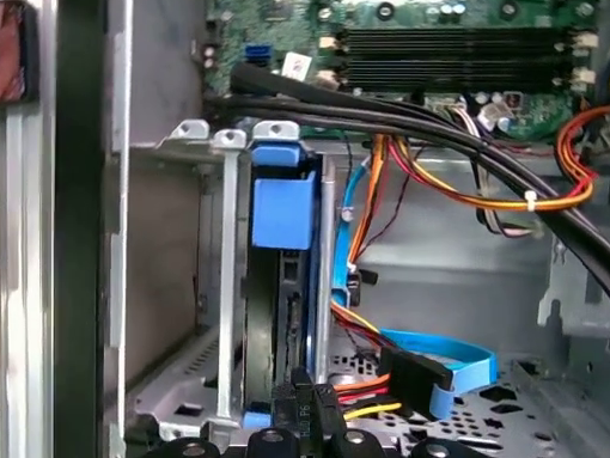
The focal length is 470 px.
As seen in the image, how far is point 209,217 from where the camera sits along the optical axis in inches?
13.54

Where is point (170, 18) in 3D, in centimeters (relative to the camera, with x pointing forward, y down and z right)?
(26.7, -12.3, -7.8)

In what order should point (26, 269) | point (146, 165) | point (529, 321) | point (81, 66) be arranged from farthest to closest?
point (26, 269)
point (529, 321)
point (146, 165)
point (81, 66)

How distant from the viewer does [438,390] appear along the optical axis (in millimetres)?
171

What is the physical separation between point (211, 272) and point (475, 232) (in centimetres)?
18.8

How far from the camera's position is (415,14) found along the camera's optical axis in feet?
0.99

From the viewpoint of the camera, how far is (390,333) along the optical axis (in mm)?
223

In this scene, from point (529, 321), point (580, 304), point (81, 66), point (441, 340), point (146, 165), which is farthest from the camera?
point (529, 321)

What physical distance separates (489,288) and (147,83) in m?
0.26

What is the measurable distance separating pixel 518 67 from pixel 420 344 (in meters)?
0.19

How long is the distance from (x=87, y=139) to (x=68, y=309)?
0.07 m

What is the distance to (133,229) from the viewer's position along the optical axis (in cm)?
23.4

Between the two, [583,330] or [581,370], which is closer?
[583,330]

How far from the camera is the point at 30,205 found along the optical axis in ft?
1.19

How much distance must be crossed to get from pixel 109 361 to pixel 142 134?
121mm

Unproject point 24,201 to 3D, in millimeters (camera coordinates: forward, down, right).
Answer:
(364, -22, -225)

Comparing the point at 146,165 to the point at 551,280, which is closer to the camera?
the point at 146,165

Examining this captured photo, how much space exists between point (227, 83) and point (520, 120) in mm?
191

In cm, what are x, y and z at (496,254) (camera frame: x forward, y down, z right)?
(32.8, 1.7, 12.9)

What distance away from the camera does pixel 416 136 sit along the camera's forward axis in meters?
0.25

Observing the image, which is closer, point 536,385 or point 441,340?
point 441,340

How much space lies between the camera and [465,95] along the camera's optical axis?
292mm

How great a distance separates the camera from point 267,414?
0.19 meters
